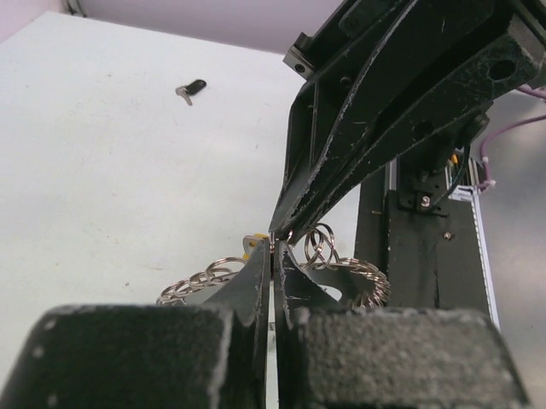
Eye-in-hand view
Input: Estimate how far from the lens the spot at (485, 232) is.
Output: ~0.448 metres
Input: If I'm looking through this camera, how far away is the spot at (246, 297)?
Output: ~0.084 metres
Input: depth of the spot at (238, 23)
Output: ~0.715 metres
